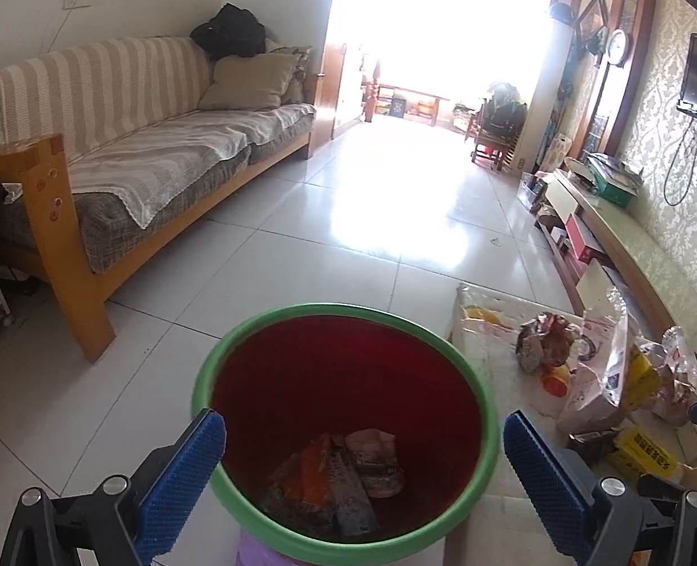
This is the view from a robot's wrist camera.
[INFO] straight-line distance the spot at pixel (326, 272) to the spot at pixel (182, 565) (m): 0.99
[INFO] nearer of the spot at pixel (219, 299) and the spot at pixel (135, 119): spot at pixel (219, 299)
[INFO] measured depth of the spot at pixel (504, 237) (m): 1.73
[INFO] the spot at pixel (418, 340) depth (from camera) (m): 0.34
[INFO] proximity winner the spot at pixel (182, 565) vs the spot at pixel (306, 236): spot at pixel (182, 565)
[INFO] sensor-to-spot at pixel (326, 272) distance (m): 1.22
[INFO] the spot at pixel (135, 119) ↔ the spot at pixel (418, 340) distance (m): 1.57
